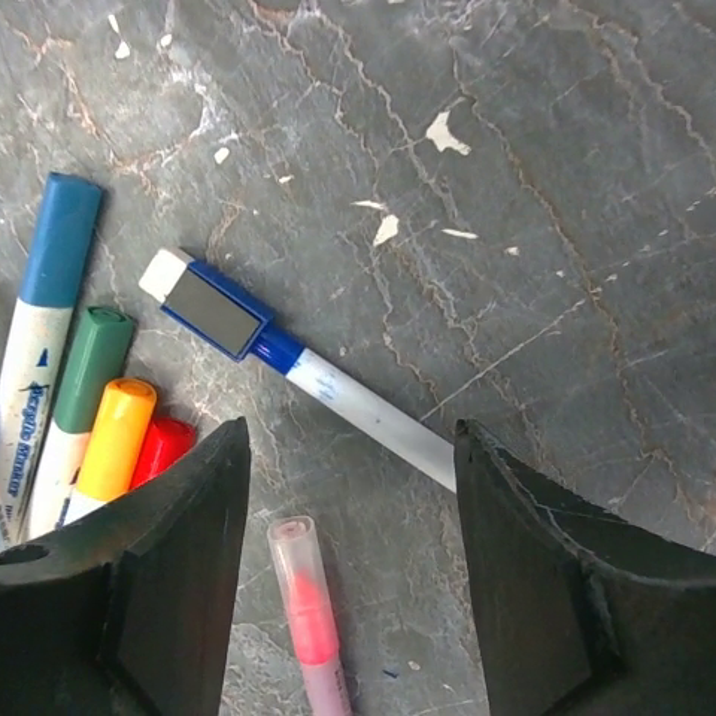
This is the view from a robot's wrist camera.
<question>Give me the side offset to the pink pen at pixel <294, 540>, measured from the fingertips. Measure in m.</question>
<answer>Estimate: 0.015 m to the left.</answer>
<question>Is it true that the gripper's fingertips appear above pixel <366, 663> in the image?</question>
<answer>Yes.</answer>
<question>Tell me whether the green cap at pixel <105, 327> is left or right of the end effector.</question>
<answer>Left, I think.</answer>
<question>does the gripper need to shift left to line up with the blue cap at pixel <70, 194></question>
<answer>Yes.</answer>
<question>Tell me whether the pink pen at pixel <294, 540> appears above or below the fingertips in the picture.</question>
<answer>The pink pen at pixel <294, 540> appears below the fingertips in the picture.</answer>
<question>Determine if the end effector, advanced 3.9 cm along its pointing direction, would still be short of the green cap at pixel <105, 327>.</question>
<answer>No.</answer>
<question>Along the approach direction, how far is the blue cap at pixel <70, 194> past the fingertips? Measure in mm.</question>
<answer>Close to 39 mm.</answer>
